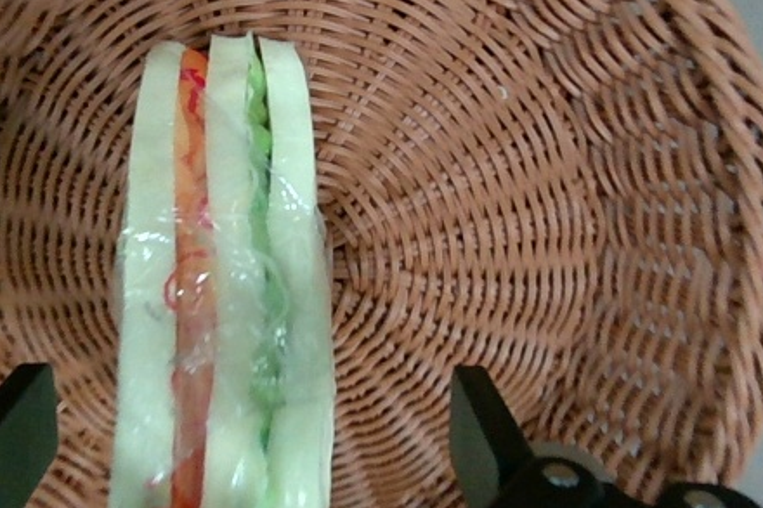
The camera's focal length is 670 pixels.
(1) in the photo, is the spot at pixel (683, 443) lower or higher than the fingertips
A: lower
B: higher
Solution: A
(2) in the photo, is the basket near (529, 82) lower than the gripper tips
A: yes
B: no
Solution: B
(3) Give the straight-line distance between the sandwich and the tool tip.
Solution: 2.0 centimetres
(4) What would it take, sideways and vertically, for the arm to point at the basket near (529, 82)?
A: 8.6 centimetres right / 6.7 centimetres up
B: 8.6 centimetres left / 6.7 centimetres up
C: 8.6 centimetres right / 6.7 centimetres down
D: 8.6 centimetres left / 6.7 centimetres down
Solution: A
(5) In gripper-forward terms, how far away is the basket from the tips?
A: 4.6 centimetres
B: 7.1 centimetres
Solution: B
